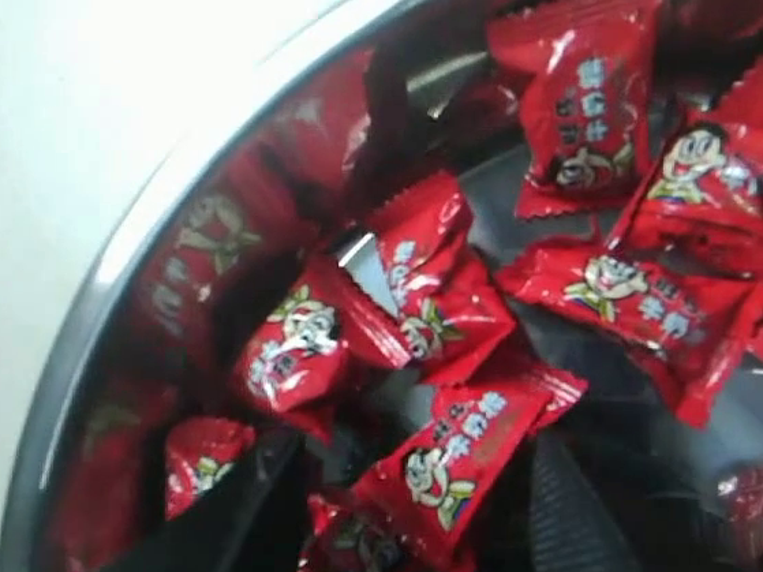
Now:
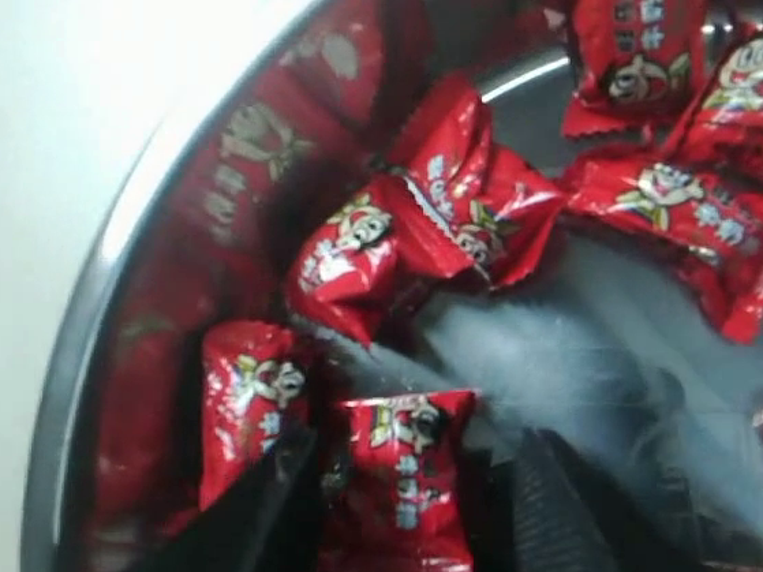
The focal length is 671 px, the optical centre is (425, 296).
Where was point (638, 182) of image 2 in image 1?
[584, 273]
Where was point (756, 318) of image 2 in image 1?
[707, 405]
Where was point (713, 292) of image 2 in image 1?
[664, 379]
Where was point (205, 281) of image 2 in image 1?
[164, 377]
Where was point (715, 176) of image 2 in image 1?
[660, 268]
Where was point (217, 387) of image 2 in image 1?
[178, 490]
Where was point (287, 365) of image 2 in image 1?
hidden
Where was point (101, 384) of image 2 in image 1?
[61, 491]
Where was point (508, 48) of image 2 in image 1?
[459, 134]
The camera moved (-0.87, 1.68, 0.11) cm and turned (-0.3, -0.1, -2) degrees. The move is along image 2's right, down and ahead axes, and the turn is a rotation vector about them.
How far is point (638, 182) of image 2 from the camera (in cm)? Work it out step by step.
In image 1: (584, 273)
Lens distortion: small
With the camera's turn undone = (584, 273) rotated by (0.3, 0.1, 2) degrees = (586, 275)
Parallax in y = 275 - 182 = 93 px
Pixels from centre = 275 - 296 = -21 px
Depth = (focal length × move down - pixels from centre × move ahead) / parallax = (671 × 1.68 - (-21) × 0.11) / 93 = (1127.28 - (-2.31)) / 93 = 1129.59 / 93 = 12.1 cm
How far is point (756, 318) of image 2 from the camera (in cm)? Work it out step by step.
In image 1: (707, 405)
Lens distortion: small
With the camera's turn undone = (707, 405) rotated by (0.3, 0.1, 2) degrees = (704, 411)
Parallax in y = 411 - 318 = 93 px
Pixels from centre = 411 - 296 = 115 px
Depth = (focal length × move down - pixels from centre × move ahead) / parallax = (671 × 1.68 - 115 × 0.11) / 93 = (1127.28 - 12.65) / 93 = 1114.63 / 93 = 12.0 cm
